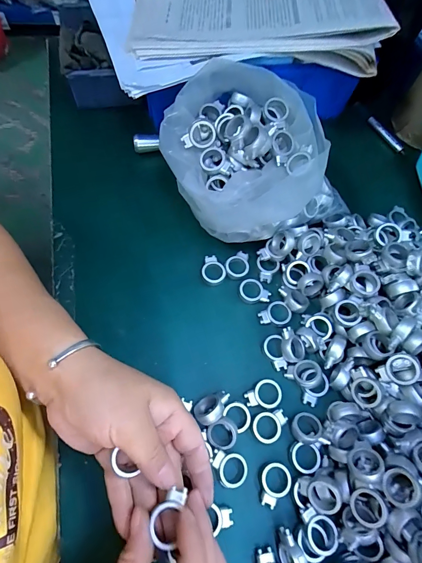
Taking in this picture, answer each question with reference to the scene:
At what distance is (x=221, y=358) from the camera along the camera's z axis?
0.324 meters

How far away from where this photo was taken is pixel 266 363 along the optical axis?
1.053 feet

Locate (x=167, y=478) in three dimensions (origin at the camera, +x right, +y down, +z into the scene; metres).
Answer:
(-0.029, 0.133, 0.219)

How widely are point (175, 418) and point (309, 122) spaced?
0.937 ft

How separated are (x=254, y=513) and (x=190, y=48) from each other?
1.494 feet

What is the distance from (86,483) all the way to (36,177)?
1401 millimetres

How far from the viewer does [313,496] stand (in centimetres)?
27.0

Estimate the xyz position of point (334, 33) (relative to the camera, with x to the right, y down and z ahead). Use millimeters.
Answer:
(125, -251, 329)

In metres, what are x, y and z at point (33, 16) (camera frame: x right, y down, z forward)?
(-1.002, -1.492, 1.833)

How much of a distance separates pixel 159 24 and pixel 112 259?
26.3 centimetres

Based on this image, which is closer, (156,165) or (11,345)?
(11,345)

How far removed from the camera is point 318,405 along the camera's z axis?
0.309 metres

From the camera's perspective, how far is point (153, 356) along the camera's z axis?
32.2cm

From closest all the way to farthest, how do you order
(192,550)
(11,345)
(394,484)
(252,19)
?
(192,550), (11,345), (394,484), (252,19)

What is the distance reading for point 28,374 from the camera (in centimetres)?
22.0

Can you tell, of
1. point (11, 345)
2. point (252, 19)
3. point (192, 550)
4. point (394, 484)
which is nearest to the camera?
point (192, 550)

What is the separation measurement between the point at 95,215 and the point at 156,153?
0.378 ft

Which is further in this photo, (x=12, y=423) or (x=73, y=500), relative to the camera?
(x=73, y=500)

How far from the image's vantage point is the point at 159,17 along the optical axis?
0.362 meters

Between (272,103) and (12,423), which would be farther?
(272,103)

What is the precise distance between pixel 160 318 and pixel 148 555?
0.628ft

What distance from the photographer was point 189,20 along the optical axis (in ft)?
1.173

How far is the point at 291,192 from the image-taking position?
307 millimetres
